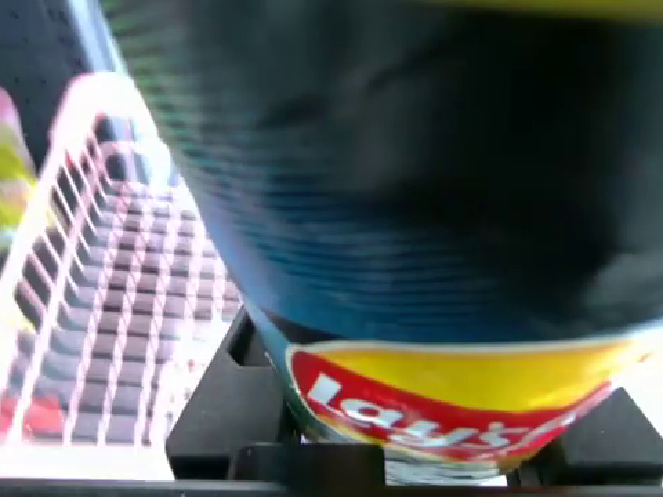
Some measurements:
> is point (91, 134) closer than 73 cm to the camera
yep
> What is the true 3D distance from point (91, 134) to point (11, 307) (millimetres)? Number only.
181
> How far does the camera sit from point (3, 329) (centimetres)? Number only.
27.3
